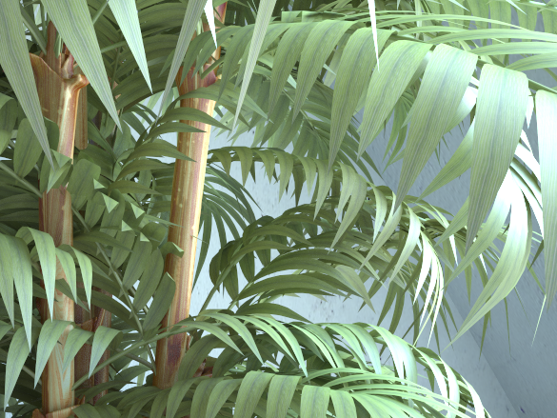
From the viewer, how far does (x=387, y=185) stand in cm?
211

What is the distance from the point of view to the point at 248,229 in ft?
2.55

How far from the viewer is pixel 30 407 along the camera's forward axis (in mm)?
799

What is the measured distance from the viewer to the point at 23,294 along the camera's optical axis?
1.61 feet

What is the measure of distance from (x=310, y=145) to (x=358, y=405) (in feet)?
1.20

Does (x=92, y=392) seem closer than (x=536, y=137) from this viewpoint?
Yes

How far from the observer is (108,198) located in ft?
1.81

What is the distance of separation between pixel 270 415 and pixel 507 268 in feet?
0.52

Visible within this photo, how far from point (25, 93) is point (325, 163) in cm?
48

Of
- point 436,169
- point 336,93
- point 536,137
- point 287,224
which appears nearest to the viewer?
point 336,93

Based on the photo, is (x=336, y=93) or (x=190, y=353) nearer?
(x=336, y=93)

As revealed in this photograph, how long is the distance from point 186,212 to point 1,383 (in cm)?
27

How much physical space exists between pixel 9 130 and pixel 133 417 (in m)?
0.21

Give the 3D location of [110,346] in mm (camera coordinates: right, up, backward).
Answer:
(-131, -107, -658)

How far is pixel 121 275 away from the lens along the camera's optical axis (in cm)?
67

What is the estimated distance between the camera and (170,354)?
0.65 m

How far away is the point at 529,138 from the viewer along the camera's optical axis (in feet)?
5.26

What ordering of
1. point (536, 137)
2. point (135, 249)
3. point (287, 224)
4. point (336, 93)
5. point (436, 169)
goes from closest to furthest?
point (336, 93) < point (135, 249) < point (287, 224) < point (536, 137) < point (436, 169)

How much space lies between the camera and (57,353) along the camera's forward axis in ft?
2.00

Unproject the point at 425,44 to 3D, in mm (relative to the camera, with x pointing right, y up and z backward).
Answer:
(65, 73, -377)

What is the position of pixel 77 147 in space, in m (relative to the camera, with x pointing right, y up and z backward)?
(-0.16, 0.05, -0.67)

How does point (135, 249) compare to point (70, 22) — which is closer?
point (70, 22)

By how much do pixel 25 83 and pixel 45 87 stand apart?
351 millimetres
